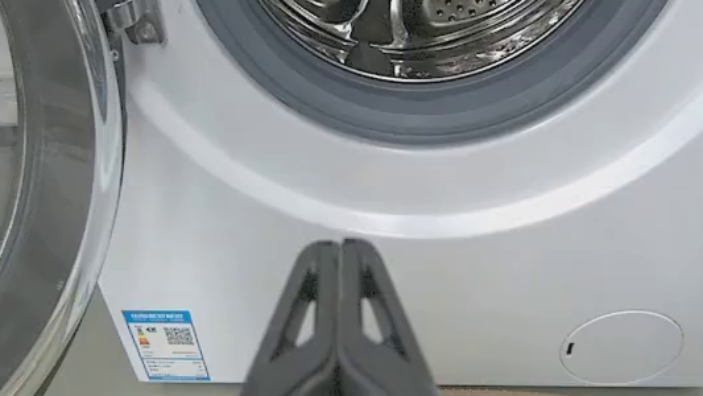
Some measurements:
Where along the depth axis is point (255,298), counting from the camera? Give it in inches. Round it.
Somewhere near 24 in.
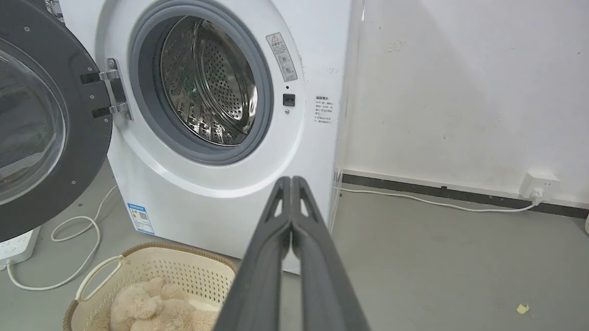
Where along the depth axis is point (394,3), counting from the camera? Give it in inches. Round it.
Somewhere near 30 in.
